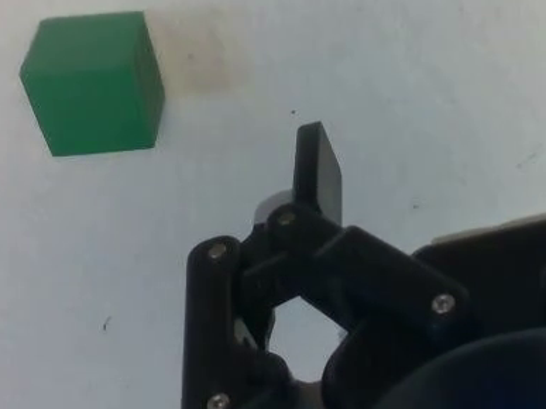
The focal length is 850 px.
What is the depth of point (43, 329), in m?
0.578
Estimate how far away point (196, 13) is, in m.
0.430
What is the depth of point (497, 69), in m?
0.463
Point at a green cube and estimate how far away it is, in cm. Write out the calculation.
Position in the image: (91, 78)
Opposite edges: (85, 16), (99, 151)
Span in pixels = √((99 − 85)² + (151 − 16)²) = 136 px
Physical span ≈ 6.6 cm
Depth = focal length × physical span / span in pixels = 850 × 6.6 / 136 = 41.2 cm
